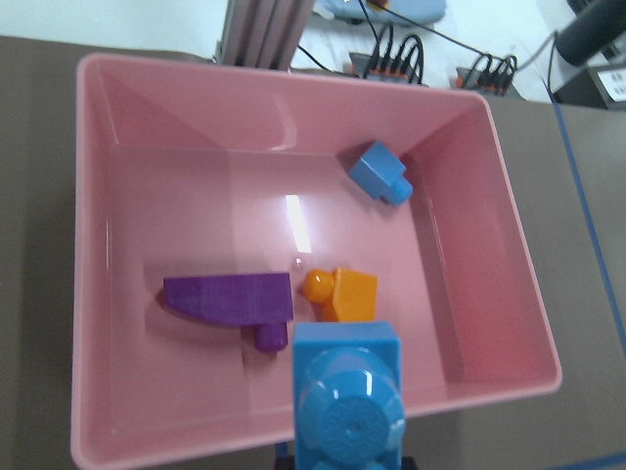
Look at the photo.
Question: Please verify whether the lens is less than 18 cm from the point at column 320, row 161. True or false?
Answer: false

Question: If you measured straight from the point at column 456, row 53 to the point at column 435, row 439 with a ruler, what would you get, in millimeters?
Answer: ~579 mm

